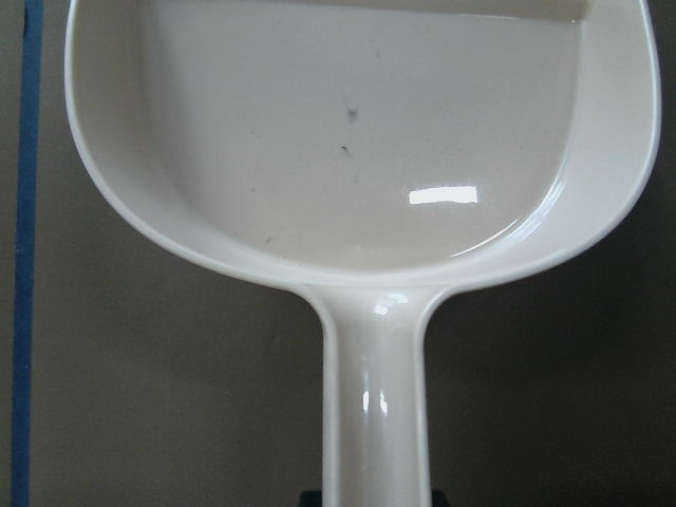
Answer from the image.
Prompt: Please identify which of point x=48, y=17 and point x=346, y=198 is nearest the camera.
Response: Point x=346, y=198

Prompt: Find the distance between point x=185, y=146 and the camera. No need to be exact.
Response: 21 centimetres

Prompt: whats closer to the camera point x=558, y=357 or point x=342, y=252
Response: Point x=342, y=252

